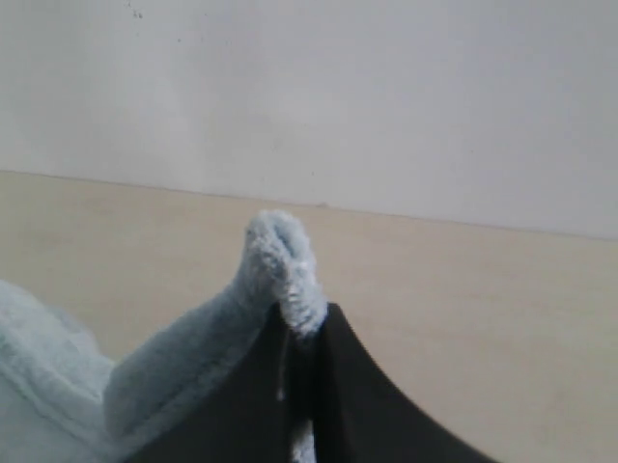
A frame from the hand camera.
### Which has more distance from the camera: pixel [355, 135] or pixel [70, 146]?
Pixel [70, 146].

### how far away is pixel [584, 338] from pixel [298, 287]
Spell it out.
Fifty-seven centimetres.

### Depth estimate for pixel [202, 77], please. Spell it out.
Seventy-eight centimetres.

### Find the distance between pixel [540, 68] and the camera. Spell it out.
Sixty centimetres.

